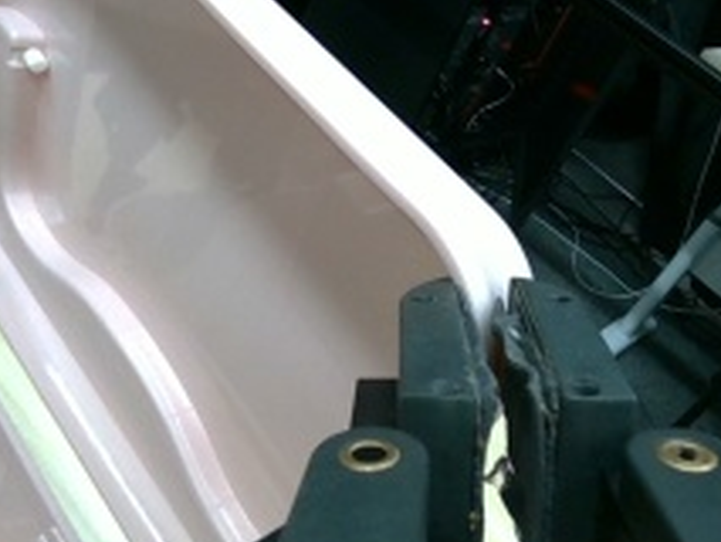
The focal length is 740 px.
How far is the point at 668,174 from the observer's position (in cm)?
197.4

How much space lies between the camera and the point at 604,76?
145.9 cm

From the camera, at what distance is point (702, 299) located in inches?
71.43

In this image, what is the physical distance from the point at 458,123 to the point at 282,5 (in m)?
0.617

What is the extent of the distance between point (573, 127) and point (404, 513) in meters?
1.582

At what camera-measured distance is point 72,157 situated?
9.81 inches

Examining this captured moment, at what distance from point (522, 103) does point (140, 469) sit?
1967 millimetres

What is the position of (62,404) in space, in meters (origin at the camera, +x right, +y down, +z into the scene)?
(-0.095, 0.043, 0.244)

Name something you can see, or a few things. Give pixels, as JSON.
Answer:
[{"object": "upright lid", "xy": [177, 245]}]

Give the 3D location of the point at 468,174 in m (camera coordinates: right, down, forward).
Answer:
(0.308, -0.269, 2.058)

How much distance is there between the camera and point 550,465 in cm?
7.6

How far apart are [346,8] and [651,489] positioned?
1.676 metres

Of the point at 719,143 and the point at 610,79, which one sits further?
the point at 719,143

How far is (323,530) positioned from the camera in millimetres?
60

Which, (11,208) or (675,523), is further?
(11,208)

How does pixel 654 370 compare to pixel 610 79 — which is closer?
pixel 610 79

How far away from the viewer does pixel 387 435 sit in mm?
73

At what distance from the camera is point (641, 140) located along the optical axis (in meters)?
2.104
